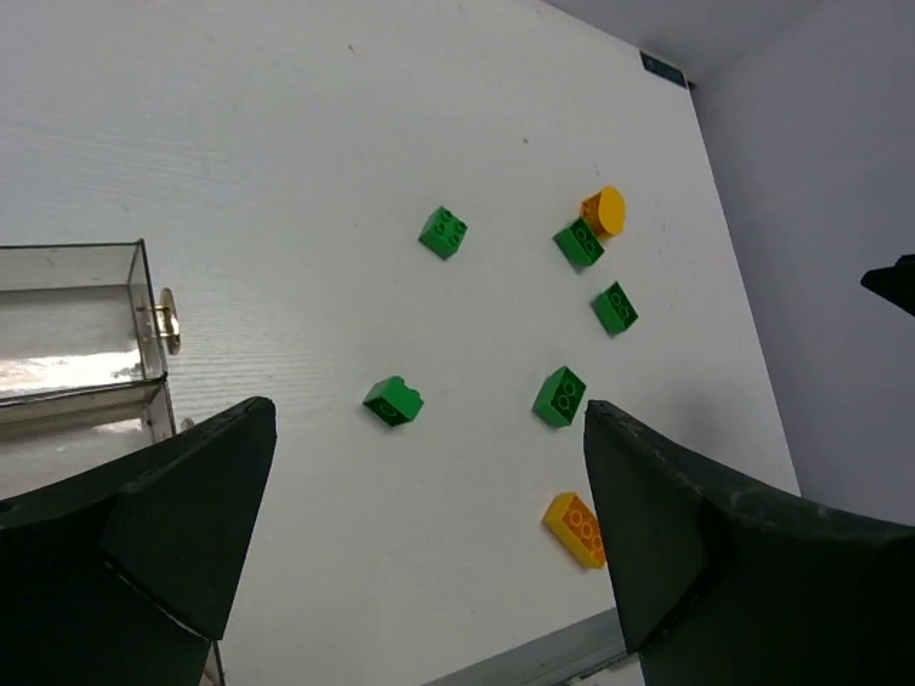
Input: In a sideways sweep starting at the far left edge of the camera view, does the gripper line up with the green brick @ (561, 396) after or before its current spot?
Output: After
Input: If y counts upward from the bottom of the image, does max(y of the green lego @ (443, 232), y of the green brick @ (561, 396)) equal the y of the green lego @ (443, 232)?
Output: Yes
